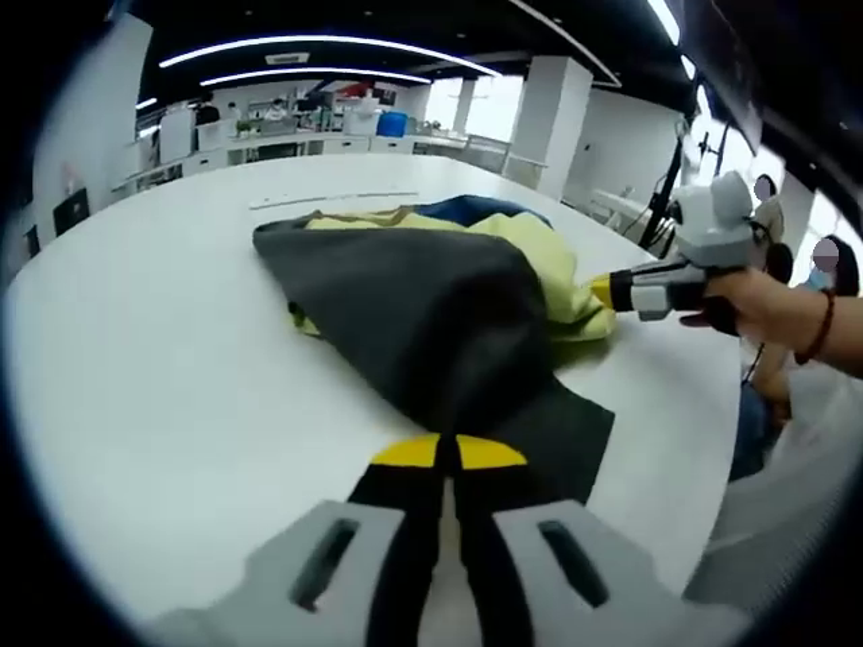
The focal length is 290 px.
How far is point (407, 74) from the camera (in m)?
5.038
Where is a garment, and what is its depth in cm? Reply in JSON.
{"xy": [433, 310], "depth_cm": 13.1}
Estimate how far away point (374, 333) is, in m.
0.139
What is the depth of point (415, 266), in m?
0.143
